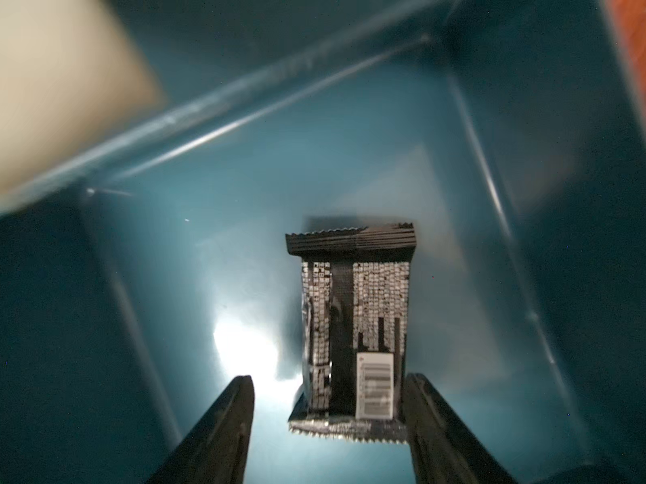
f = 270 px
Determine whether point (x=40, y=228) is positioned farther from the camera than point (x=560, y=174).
Yes
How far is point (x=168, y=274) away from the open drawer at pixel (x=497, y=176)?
~152 millimeters
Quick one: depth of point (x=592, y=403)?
Roughly 106 millimeters.
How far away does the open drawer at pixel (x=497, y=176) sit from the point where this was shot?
The camera is 113 millimeters from the open drawer at pixel (x=497, y=176).
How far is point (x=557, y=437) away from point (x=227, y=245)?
My estimate is 169 millimeters.
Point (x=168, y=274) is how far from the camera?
129 millimeters.
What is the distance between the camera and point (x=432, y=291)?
Roughly 121 millimeters.
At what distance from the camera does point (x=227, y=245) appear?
Looks like 126 millimeters.
